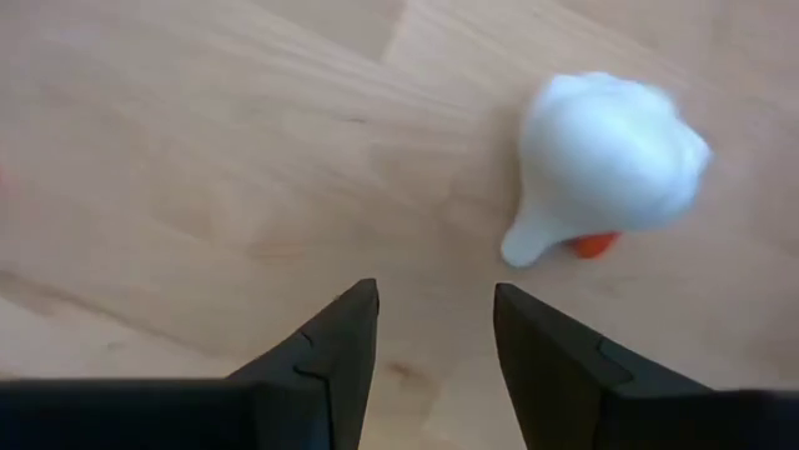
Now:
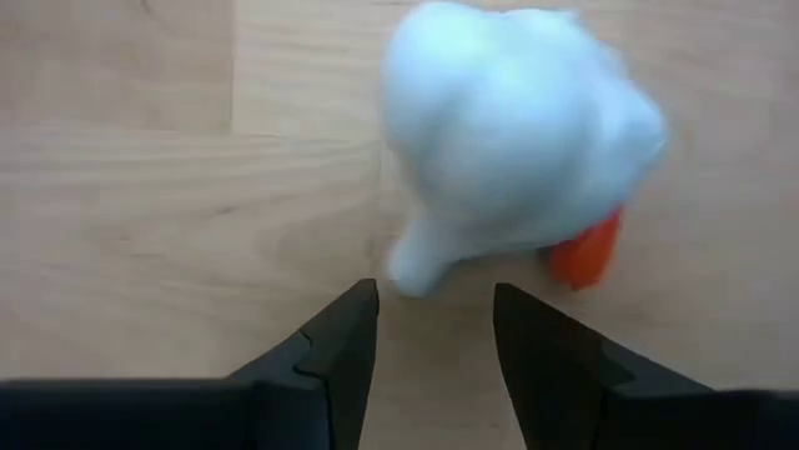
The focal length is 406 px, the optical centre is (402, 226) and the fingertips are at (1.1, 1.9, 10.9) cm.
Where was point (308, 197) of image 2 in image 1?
[422, 133]
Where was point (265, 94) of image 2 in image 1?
[420, 44]
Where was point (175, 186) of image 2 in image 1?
[320, 86]
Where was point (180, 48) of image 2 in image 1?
out of view
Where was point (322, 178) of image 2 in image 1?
[437, 123]
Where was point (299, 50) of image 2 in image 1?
[459, 22]
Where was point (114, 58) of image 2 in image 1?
out of view
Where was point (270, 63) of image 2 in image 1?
[434, 22]
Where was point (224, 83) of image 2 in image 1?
[392, 21]
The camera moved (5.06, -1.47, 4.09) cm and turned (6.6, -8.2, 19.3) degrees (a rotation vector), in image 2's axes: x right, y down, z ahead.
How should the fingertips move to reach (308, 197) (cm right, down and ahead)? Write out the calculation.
In image 1: (422, 133)
Lens distortion: small
With the camera's turn undone = (422, 133) rotated by (-6.6, 8.2, -19.3) degrees = (455, 169)
Disparity in x = 455 - 308 = 147 px
Pixels from centre = 455 - 402 = 53 px
Depth = (focal length × move right - pixels from centre × move ahead) / disparity = (406 × 5.06 - 53 × 4.09) / 147 = (2054.36 - 216.77) / 147 = 1837.59 / 147 = 12.5 cm
Right of the camera = (x - centre x) × depth / focal length = (308 - 402) × 12.5 / 406 = -2.9 cm
Down from the camera = (y - centre y) × depth / focal length = (197 - 226) × 12.5 / 406 = -0.9 cm
Offset = (right, down, depth) - fingertips = (-2.9, -0.9, 12.5) - (1.1, 1.9, 10.9) = (-4.0, -2.8, 1.6) cm
Between the fingers? no
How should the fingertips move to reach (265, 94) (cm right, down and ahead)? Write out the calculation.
In image 1: (420, 44)
Lens distortion: small
With the camera's turn undone = (420, 44) rotated by (-6.6, 8.2, -19.3) degrees = (424, 91)
Disparity in x = 424 - 265 = 159 px
Pixels from centre = 424 - 402 = 22 px
Depth = (focal length × move right - pixels from centre × move ahead) / disparity = (406 × 5.06 - 22 × 4.09) / 159 = (2054.36 - 89.98) / 159 = 1964.38 / 159 = 12.4 cm
Right of the camera = (x - centre x) × depth / focal length = (265 - 402) × 12.4 / 406 = -4.2 cm
Down from the camera = (y - centre y) × depth / focal length = (94 - 226) × 12.4 / 406 = -4.0 cm
Offset = (right, down, depth) - fingertips = (-4.2, -4.0, 12.4) - (1.1, 1.9, 10.9) = (-5.3, -5.9, 1.5) cm
Between the fingers? no
